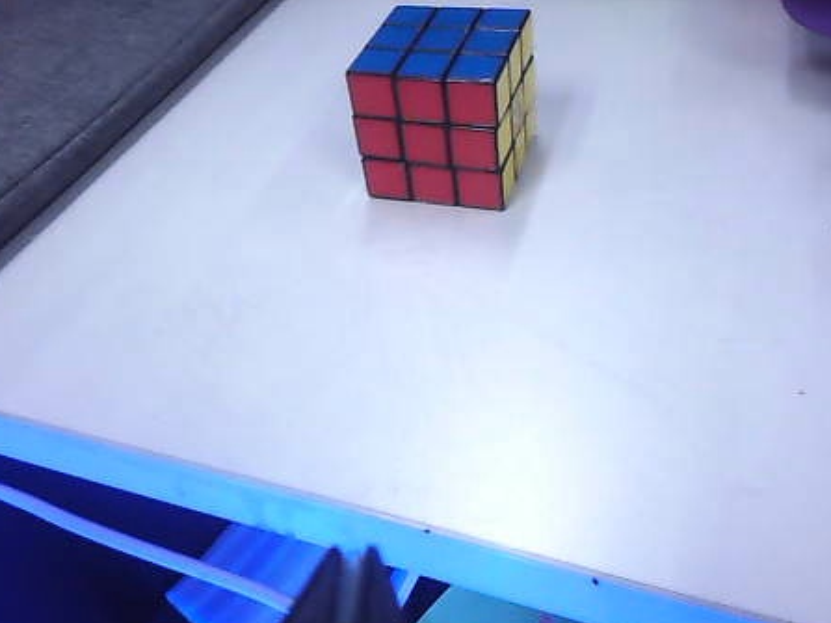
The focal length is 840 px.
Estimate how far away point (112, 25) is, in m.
0.45
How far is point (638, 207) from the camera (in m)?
0.32
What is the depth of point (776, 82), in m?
0.38
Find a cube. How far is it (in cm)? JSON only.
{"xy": [443, 80], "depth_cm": 30.1}
